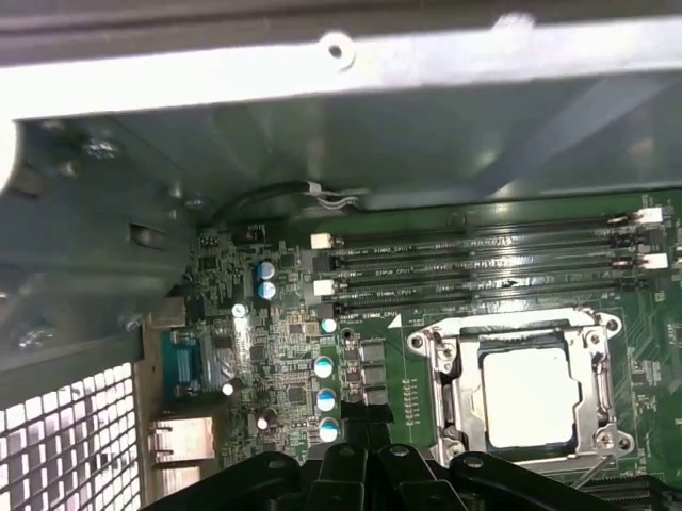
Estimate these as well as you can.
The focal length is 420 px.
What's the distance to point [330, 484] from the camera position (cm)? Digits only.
9.5
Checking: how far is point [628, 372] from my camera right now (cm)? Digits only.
20.2
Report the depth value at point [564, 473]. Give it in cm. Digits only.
19.8
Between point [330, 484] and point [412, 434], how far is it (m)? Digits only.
0.117
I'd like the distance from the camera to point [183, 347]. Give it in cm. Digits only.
19.6
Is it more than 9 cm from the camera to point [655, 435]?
Yep.
